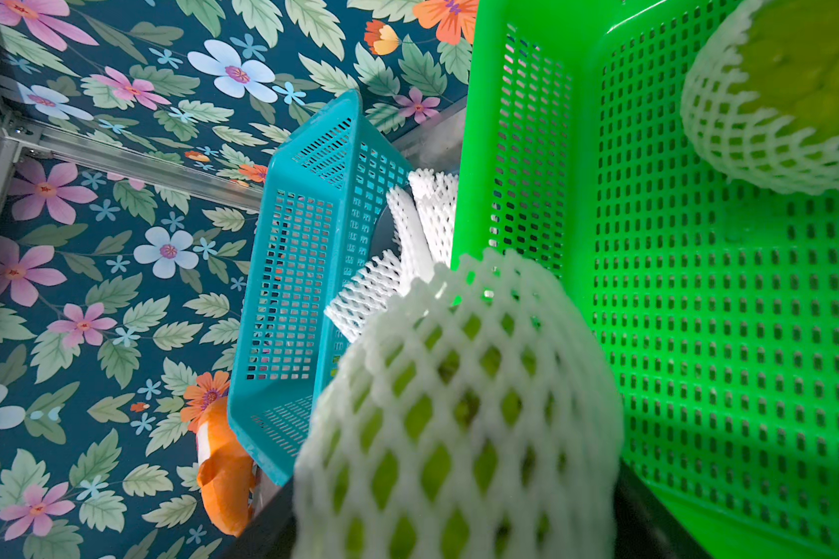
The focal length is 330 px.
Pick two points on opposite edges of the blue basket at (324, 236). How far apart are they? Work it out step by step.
Real size ≈ 37.1 cm
Opposite edges: (239, 441), (361, 109)
Apparent size = √((361 - 239)² + (441 - 109)²) = 354 px
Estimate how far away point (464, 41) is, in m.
0.334
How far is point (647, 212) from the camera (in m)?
0.219
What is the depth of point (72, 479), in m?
0.517
